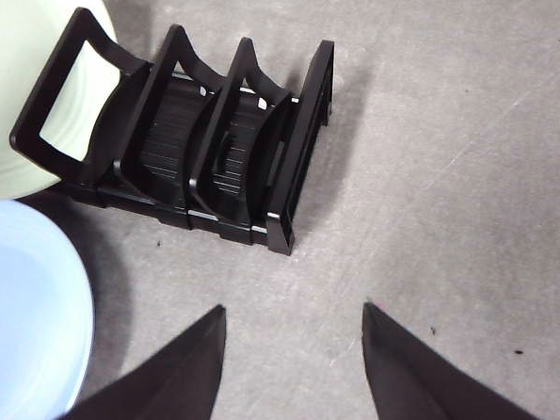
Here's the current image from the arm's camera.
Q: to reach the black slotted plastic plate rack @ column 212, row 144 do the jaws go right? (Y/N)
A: N.
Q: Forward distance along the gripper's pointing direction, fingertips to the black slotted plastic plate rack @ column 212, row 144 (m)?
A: 0.135 meters.
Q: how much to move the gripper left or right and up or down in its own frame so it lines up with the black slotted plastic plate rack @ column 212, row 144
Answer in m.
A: Left 0.046 meters and up 0.023 meters.
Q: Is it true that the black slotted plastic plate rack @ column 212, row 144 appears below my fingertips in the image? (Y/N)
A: N.
